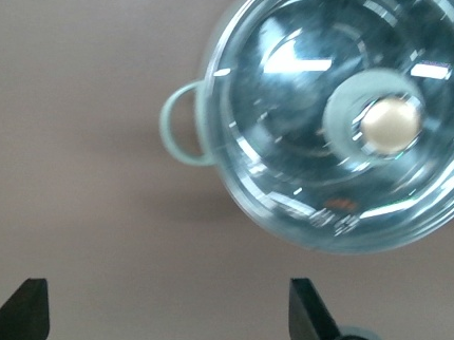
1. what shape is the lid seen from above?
round
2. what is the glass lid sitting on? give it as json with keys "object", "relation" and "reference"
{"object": "glass lid", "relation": "on", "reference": "pot"}
3. State the lateral offset of the tan knob at (390, 123) with respect to the gripper tips. [millimetres] Answer in a sentence.
Compared with the fingertips, the tan knob at (390, 123) sits off to the side by 135mm to the right.
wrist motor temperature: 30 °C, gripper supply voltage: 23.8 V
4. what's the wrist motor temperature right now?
30 °C
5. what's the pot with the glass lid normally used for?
cooking food
6. Would a 200mm advance of the TCP along its approach vector fall short of the tan knob at (390, 123)? Answer yes or no.
no
